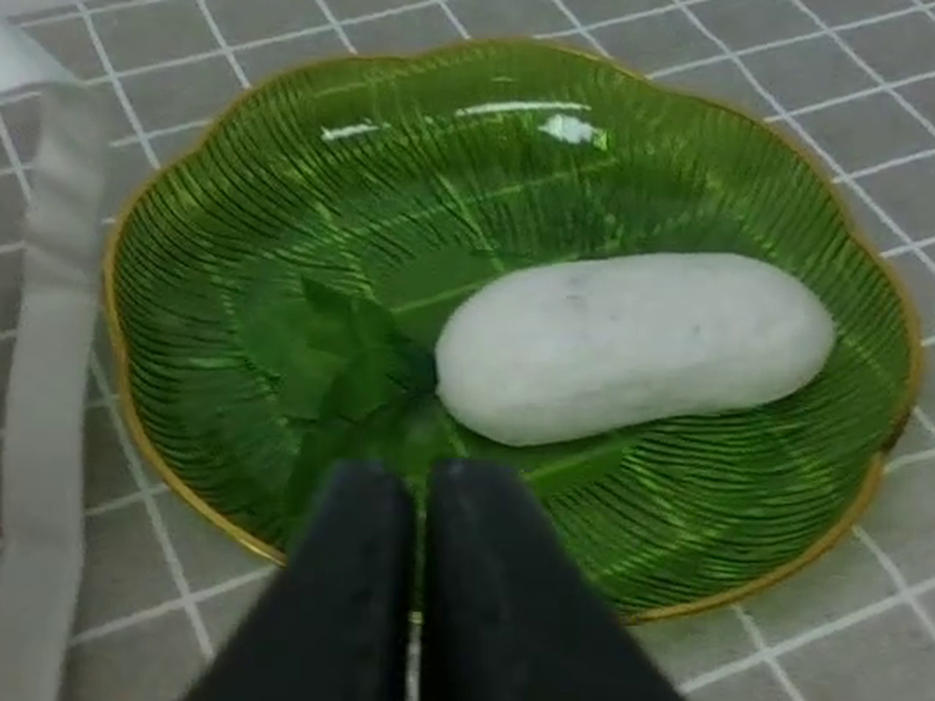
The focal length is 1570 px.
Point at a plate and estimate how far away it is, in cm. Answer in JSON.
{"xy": [404, 175], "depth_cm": 51.4}
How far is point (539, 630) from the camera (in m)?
0.09
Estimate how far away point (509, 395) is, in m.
0.42
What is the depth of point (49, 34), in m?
0.58
